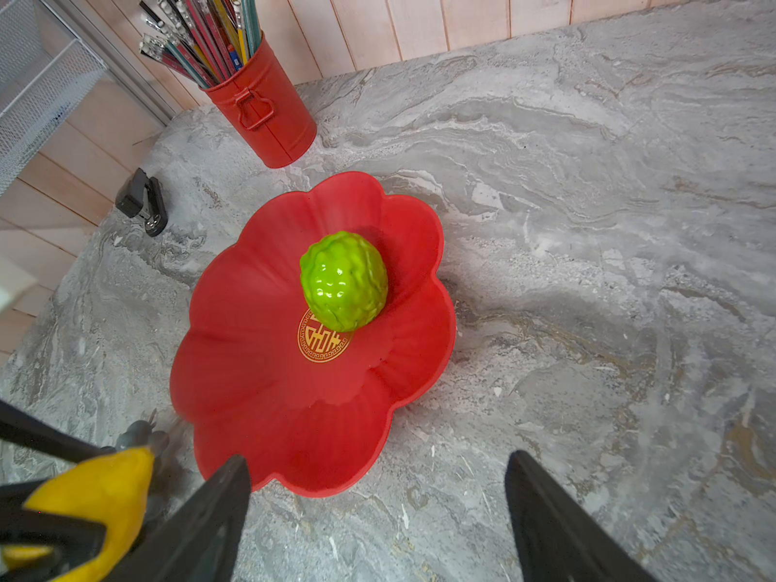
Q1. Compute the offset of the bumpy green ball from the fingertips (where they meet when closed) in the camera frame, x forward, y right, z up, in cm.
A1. (14.2, -1.9, 5.1)

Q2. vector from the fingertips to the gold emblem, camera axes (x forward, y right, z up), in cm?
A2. (19.9, -4.4, 0.0)

